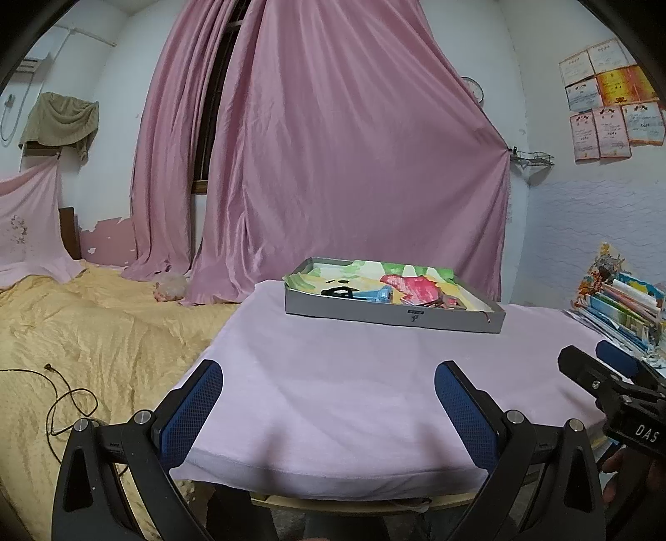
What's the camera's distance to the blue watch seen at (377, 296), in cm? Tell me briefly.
34.9cm from the camera.

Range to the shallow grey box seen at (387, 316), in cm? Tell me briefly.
Looks like 34.2cm.

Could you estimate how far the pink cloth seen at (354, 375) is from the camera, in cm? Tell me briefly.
Looks like 23.5cm.

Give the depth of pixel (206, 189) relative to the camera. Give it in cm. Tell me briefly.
126.2cm, roughly.

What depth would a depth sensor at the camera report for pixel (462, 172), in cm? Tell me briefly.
Maybe 107.8cm.

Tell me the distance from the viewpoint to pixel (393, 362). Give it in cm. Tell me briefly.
Looks like 26.2cm.

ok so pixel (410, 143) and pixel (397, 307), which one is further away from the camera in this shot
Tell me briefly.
Pixel (410, 143) is further.

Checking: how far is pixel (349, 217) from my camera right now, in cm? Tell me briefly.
It's roughly 114.5cm from the lens.

